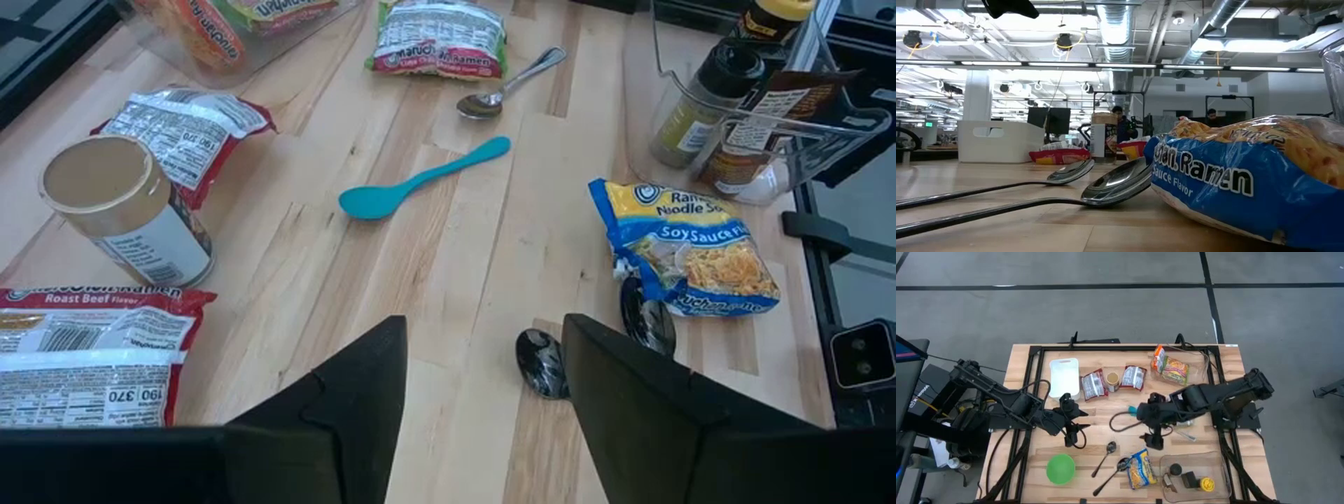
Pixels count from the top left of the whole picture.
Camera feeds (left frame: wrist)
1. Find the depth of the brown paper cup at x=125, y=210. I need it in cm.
25.3 centimetres, roughly.
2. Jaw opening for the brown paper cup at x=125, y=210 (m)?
Looks like 0.058 metres.
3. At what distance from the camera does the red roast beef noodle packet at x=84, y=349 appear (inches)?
Maybe 10.7 inches.
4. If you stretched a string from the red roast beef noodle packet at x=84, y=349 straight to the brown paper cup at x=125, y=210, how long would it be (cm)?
The distance is about 9.2 centimetres.
